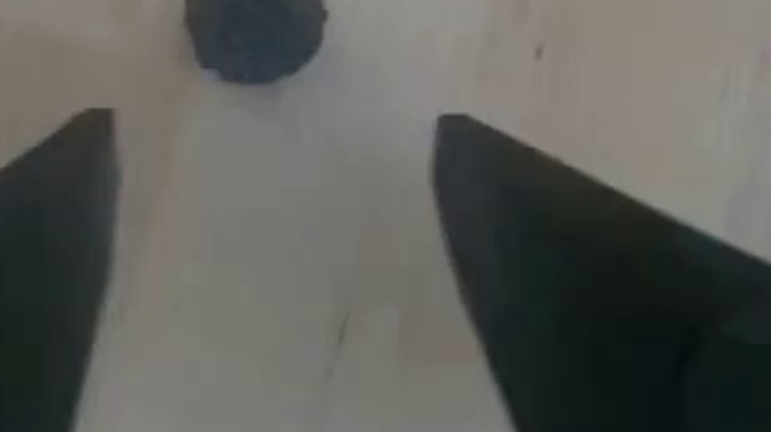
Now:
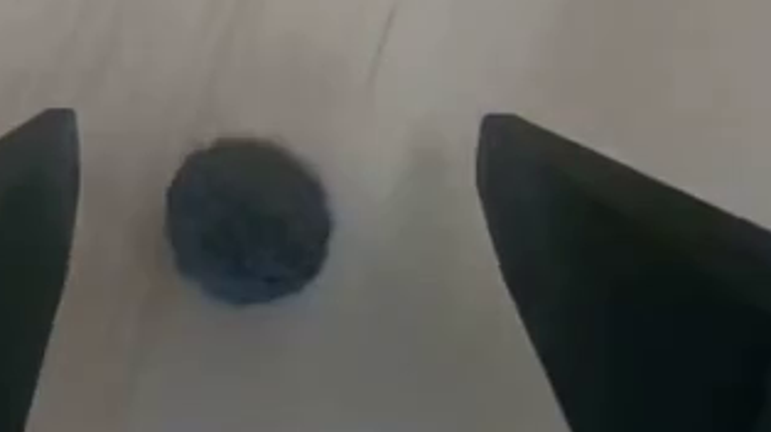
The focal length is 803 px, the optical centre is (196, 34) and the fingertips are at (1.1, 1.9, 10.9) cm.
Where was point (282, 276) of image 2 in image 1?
[283, 61]
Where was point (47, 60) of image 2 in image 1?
out of view
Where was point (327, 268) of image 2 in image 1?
[323, 55]
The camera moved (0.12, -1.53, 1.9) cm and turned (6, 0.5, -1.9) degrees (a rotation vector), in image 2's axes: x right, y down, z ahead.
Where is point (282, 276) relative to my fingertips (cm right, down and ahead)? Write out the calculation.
In image 1: (283, 61)
Lens distortion: small
Corrected for the turn = (283, 61) rotated by (-6, -0.5, 1.9) degrees = (274, 149)
Parallax in y = 149 − 276 = -127 px
Pixels from centre = 149 − 34 = 115 px
Depth = (focal length × move down − pixels from centre × move ahead) ÷ parallax = (803 × (-1.53) − 115 × 1.9) ÷ (-127) = (-1228.59 − 218.5) ÷ (-127) = -1447.09 ÷ (-127) = 11.4 cm
Right of the camera = (x − centre x) × depth ÷ focal length = (282 − 196) × 11.4 ÷ 803 = 1.2 cm
Down from the camera = (y − centre y) × depth ÷ focal length = (276 − 34) × 11.4 ÷ 803 = 3.4 cm
Offset = (right, down, depth) − fingertips = (1.2, 3.4, 11.4) − (1.1, 1.9, 10.9) = (0.1, 1.5, 0.5) cm
If I closed now, would that point be between the fingertips? maybe
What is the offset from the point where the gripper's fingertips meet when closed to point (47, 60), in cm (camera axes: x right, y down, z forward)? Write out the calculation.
In image 1: out of view, so can't triangulate
Estimated depth ≈ 12.5 cm
Right of the camera = (x − centre x) × depth ÷ focal length = (47 − 196) × 12.5 ÷ 803 = -2.3 cm
Down from the camera = (y − centre y) × depth ÷ focal length = (60 − 34) × 12.5 ÷ 803 = 0.4 cm
Offset = (right, down, depth) − fingertips = (-2.3, 0.4, 12.5) − (1.1, 1.9, 10.9) = (-3.4, -1.5, 1.6) cm
If I closed now, would that point be between the fingertips? no
